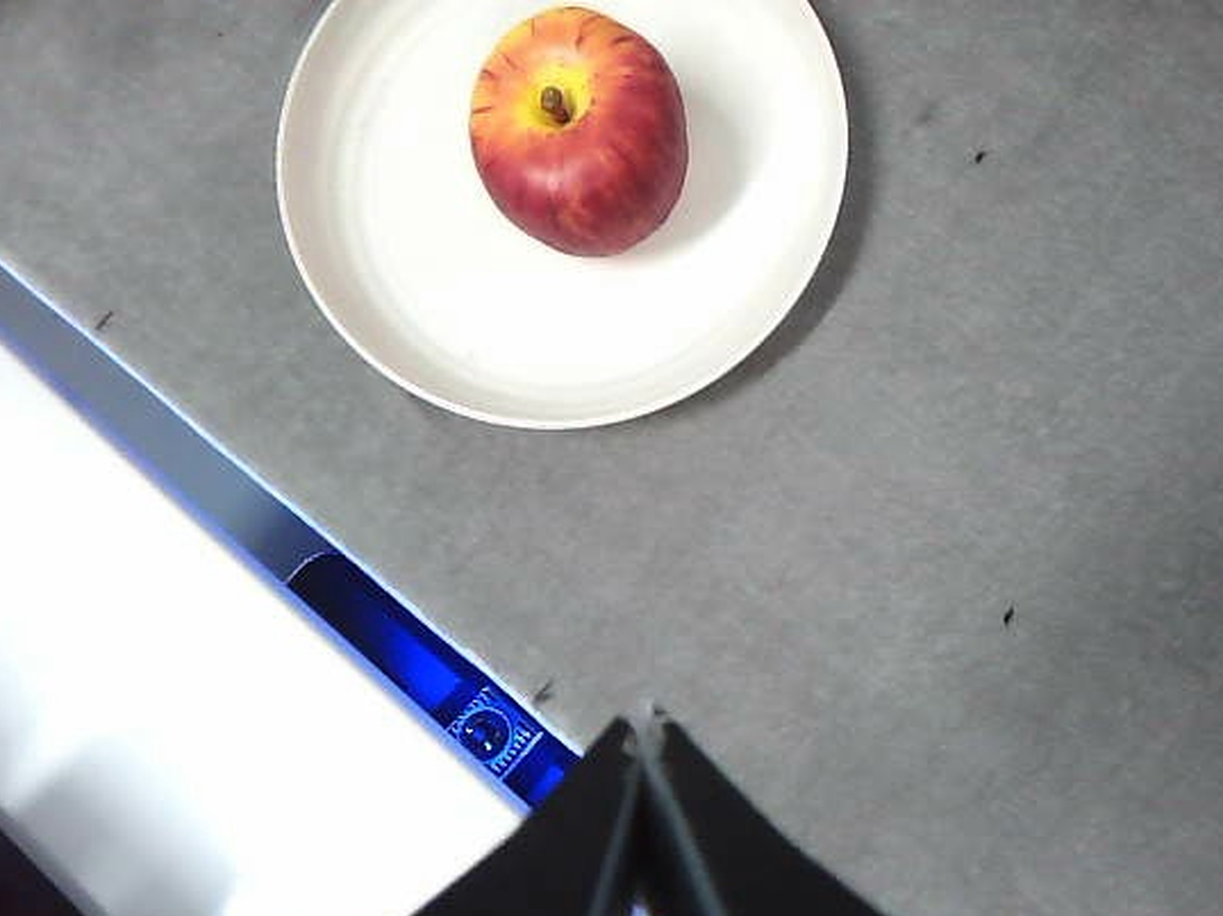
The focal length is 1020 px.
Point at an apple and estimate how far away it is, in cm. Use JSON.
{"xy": [578, 119], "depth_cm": 31.4}
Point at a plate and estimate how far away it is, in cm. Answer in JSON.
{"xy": [508, 330], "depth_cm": 37.3}
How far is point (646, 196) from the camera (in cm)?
32.7
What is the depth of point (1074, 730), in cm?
34.4
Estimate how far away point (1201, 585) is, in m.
0.346
